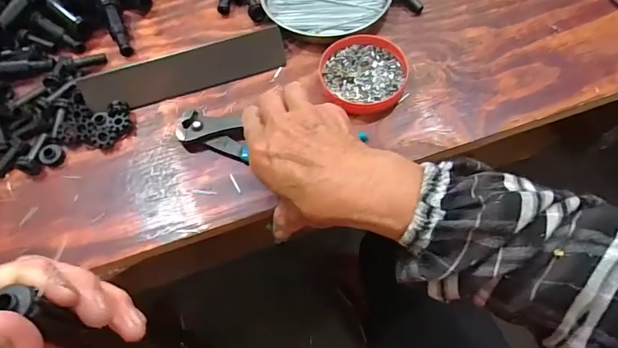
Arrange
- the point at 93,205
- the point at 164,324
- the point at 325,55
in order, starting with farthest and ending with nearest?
the point at 164,324, the point at 325,55, the point at 93,205

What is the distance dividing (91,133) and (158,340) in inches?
30.38

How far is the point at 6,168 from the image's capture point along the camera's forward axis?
38.7cm

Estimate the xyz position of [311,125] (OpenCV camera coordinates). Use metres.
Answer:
(0.002, -0.034, 0.313)

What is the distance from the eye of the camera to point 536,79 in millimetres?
412

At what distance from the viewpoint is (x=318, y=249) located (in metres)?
1.071

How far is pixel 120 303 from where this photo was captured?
224 mm

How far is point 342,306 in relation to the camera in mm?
1034

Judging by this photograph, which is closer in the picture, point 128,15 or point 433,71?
point 433,71

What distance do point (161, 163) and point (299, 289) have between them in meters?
0.746

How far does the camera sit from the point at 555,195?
0.851ft

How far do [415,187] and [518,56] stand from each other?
241 mm

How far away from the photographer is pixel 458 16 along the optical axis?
0.459 metres

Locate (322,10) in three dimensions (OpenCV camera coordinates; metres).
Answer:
(0.014, -0.170, 0.458)

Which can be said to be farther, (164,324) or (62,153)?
(164,324)

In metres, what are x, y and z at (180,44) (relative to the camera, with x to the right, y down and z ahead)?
(-0.133, -0.134, 0.455)

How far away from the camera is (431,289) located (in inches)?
10.86

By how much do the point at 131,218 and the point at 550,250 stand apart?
30.9 centimetres

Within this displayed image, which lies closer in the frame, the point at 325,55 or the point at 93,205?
the point at 93,205

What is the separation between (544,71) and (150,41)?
39.3 cm

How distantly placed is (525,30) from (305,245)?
74.9 cm

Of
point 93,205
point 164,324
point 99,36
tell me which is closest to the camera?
point 93,205

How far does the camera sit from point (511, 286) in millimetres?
254
